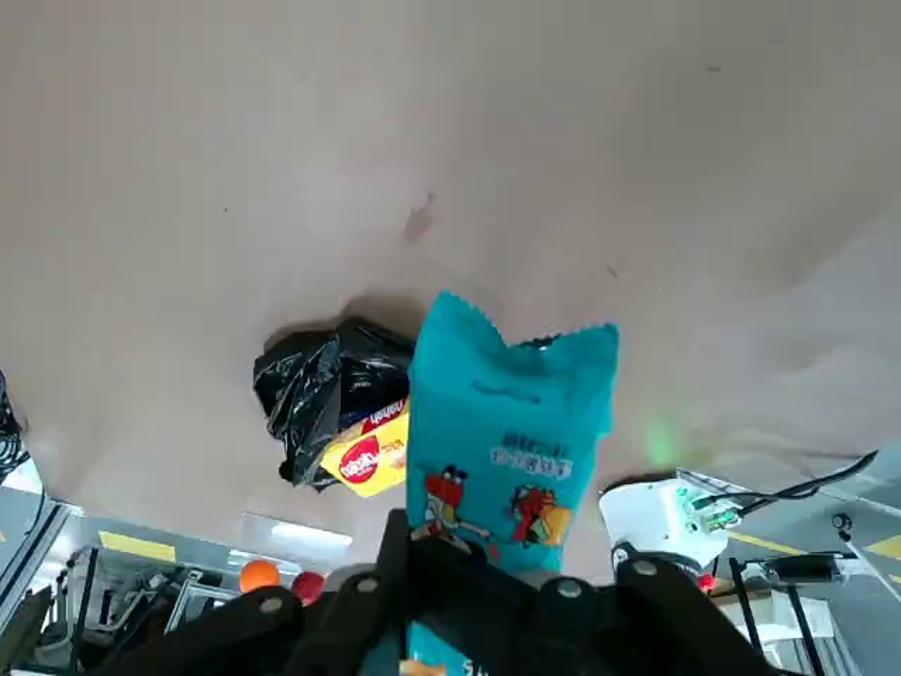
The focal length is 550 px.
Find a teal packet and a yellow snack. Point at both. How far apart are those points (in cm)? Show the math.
Teal packet: pixel (508, 418), depth: about 13.1 cm
Yellow snack: pixel (368, 457), depth: about 70.7 cm
Offset in the image plane: about 18.1 cm
Depth offset = 70.7 - 13.1 = 57.6 cm
Straight-line distance = sqrt(offset in the image plane^2 + depth offset^2) = sqrt(18.1^2 + 57.6^2) = 60.4 cm
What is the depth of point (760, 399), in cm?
69.3
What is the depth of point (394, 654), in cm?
10.8
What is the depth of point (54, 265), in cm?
62.6
